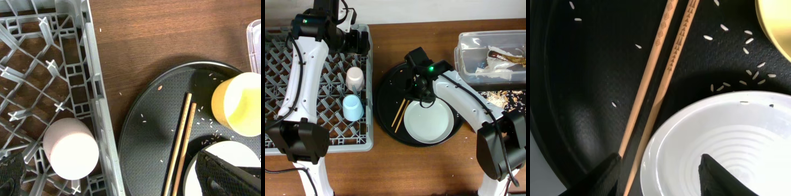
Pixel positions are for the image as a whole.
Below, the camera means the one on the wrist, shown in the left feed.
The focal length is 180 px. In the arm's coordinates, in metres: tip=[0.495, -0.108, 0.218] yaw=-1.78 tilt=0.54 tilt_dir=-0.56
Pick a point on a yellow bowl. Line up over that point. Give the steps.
Yellow bowl: pixel (243, 103)
Where the gripper would land: (88, 127)
Error right in the image ≈ 0.322 m
Error up in the image ≈ 0.038 m
Image right, in the arm's axes = (cos(yaw), sin(yaw)) = (cos(-1.78), sin(-1.78)) = (-0.208, -0.978)
Image up, in the arm's axes = (-sin(yaw), cos(yaw)) = (0.978, -0.208)
Move = error right · image right + error up · image up = 0.322 · (-0.208, -0.978) + 0.038 · (0.978, -0.208) = (-0.030, -0.323) m
New position = tip + move = (0.495, -0.108) + (-0.030, -0.323) = (0.465, -0.431) m
Distance to move = √((-0.030)² + (-0.323)²) = 0.324 m
Lined up to begin with (within 0.02 m)? 0.324 ≥ 0.02, so no
